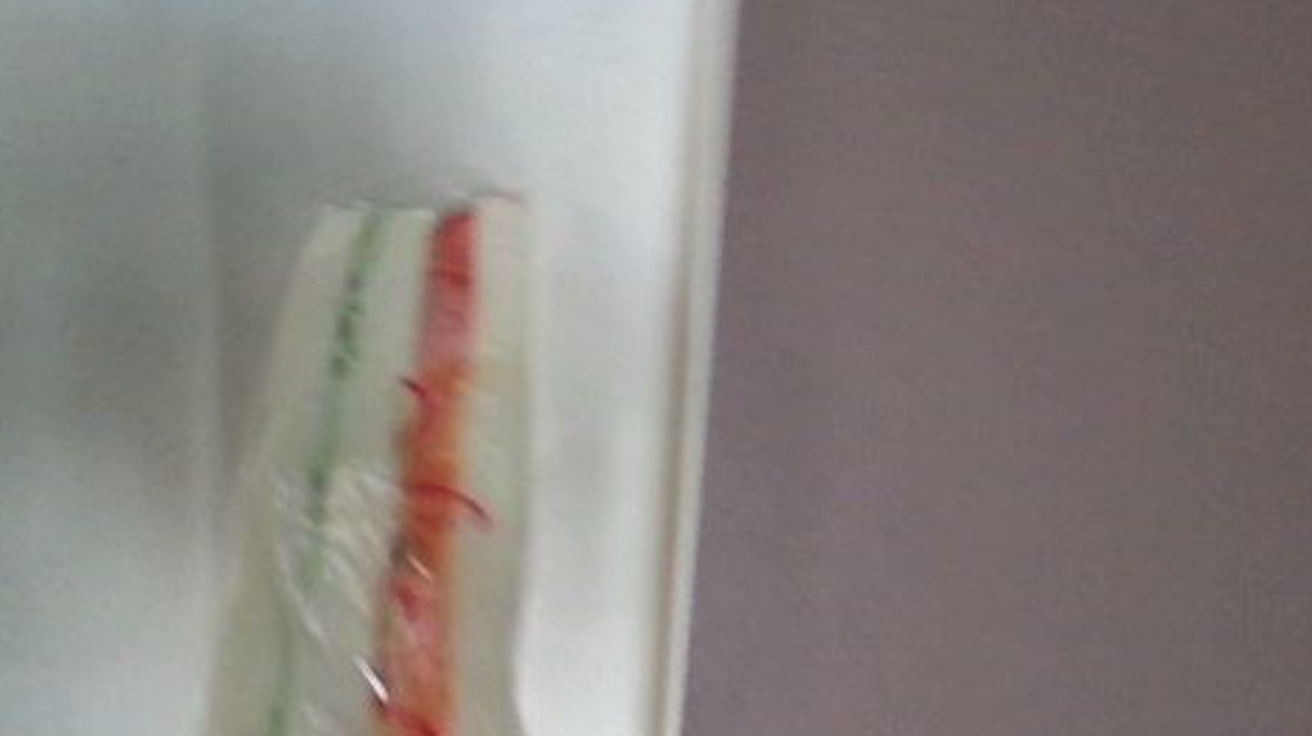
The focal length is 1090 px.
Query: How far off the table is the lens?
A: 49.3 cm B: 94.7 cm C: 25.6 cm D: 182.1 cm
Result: C
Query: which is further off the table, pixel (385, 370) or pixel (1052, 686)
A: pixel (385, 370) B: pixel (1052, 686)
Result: A
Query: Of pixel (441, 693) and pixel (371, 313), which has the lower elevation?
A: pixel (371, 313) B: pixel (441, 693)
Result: A
